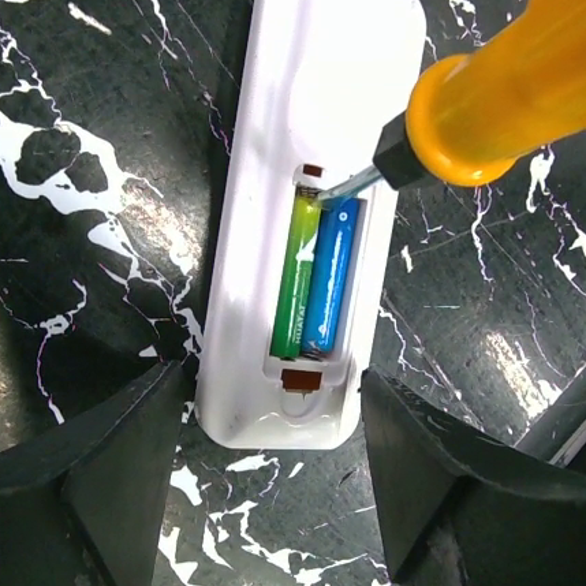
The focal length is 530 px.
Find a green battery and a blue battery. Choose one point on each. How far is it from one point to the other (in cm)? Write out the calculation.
Green battery: pixel (306, 212), depth ≈ 14.2 cm
Blue battery: pixel (333, 247), depth ≈ 14.5 cm
Gap in the image plane ≈ 1.2 cm
Depth gap = 14.5 - 14.2 = 0.3 cm
Straight-line distance = sqrt(gap in the image plane^2 + depth gap^2) = sqrt(1.2^2 + 0.3^2) = 1.2 cm
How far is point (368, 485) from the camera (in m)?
0.183
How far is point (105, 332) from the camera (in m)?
0.145
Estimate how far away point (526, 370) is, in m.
0.201
